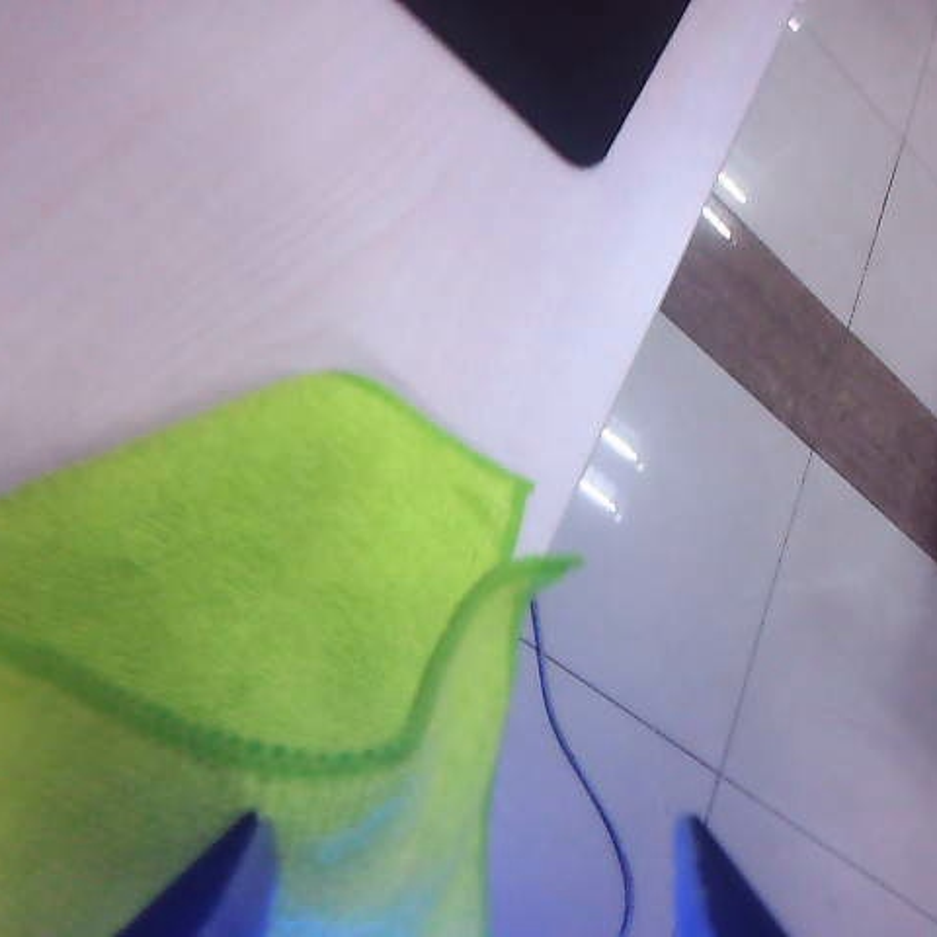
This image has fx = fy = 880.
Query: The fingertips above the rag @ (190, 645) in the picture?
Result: No
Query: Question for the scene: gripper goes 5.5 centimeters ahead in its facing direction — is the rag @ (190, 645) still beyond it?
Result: Yes
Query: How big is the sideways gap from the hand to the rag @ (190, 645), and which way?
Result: 8.0 centimeters to the left
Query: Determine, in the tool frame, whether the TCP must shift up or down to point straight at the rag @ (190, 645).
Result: Down
